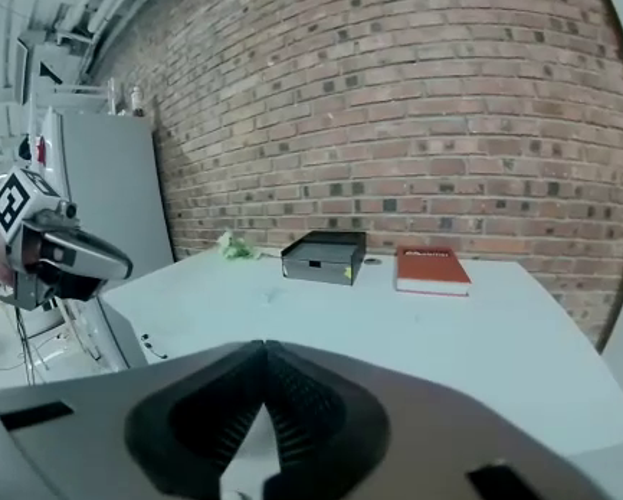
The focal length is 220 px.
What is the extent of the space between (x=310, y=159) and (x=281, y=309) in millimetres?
537

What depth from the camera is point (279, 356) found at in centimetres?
9.6

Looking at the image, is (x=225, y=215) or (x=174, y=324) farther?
(x=225, y=215)

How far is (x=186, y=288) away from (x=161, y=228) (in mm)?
741

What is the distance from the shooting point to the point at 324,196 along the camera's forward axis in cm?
77.6

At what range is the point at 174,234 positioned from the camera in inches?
46.92

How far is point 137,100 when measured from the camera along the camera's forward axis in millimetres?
830

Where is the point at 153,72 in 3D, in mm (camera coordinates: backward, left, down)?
(-861, 921, -1098)

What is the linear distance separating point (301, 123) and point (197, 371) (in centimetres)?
81.6

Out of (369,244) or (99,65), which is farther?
(99,65)

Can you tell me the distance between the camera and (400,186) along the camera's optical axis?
2.205 ft

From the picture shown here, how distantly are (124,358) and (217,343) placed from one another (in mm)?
1054

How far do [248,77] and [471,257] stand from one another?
1.053 meters

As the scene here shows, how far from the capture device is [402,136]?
0.619 meters

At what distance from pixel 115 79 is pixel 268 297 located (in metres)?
2.111

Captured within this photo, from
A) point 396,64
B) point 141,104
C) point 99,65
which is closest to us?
point 396,64

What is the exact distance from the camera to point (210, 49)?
708mm

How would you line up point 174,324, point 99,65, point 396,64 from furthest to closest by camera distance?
point 99,65, point 396,64, point 174,324

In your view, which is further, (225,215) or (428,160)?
(225,215)

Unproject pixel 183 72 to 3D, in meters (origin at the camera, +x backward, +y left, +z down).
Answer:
(-0.796, 0.627, -0.929)

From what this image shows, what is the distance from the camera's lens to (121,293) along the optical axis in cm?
53.4

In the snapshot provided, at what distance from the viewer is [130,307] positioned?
1.521 feet

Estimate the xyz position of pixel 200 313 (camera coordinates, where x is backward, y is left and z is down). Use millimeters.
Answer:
(-456, 254, 153)
